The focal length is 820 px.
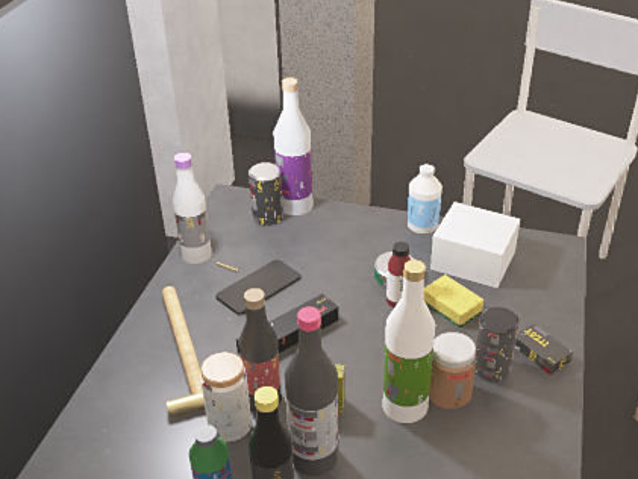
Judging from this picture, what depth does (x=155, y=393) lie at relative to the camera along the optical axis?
1.405m

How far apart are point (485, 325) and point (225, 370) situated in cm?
43.0

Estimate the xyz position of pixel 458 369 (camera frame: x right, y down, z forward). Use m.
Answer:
(0.223, 0.208, 1.294)

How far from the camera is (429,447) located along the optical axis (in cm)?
129.1

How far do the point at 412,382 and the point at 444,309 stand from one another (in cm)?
27.8

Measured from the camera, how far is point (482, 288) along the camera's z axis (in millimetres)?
1597

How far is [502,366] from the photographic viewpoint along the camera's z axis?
1.374m

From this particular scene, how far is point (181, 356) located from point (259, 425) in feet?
1.257

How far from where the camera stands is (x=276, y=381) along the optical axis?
1.338 metres

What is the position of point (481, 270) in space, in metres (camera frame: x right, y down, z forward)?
(0.319, 0.062, 1.590)

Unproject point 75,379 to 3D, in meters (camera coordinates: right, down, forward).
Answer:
(-0.495, 0.288, 1.731)

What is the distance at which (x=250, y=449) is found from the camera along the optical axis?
1130 mm

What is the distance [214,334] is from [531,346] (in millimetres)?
573

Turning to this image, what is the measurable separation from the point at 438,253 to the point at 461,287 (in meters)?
0.096

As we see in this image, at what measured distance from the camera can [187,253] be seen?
166.8 cm

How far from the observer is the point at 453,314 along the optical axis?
150.6 centimetres

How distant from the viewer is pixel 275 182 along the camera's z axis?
171.6 centimetres
